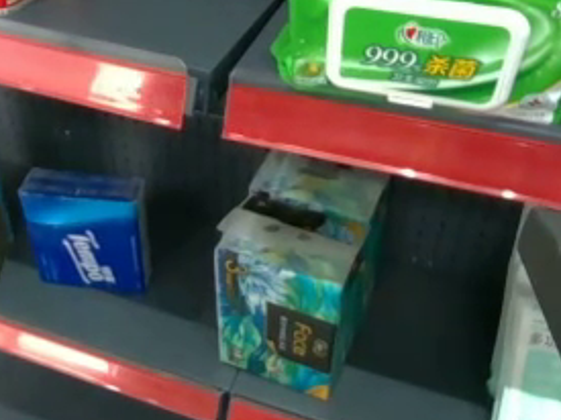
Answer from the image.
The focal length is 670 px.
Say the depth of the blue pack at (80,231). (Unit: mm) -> 798 mm
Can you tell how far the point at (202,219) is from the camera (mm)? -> 975 mm
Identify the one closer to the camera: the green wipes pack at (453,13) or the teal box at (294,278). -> the green wipes pack
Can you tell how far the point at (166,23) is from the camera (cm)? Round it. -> 54 cm
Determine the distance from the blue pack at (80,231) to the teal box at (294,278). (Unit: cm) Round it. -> 30 cm
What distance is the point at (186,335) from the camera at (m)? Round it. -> 0.81 m
